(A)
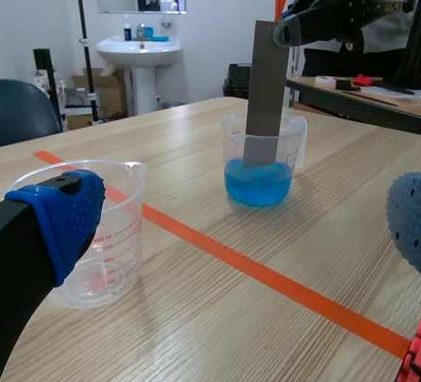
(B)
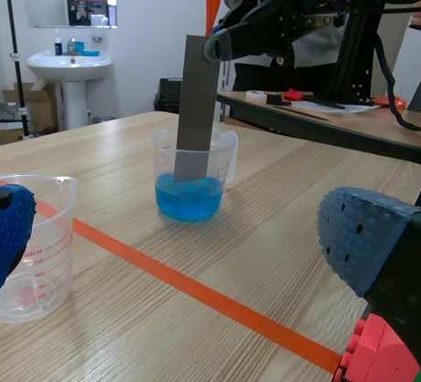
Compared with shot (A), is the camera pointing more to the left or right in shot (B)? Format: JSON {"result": "right"}
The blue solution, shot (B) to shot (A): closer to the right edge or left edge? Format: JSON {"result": "right edge"}
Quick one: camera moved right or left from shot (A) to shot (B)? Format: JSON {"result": "right"}
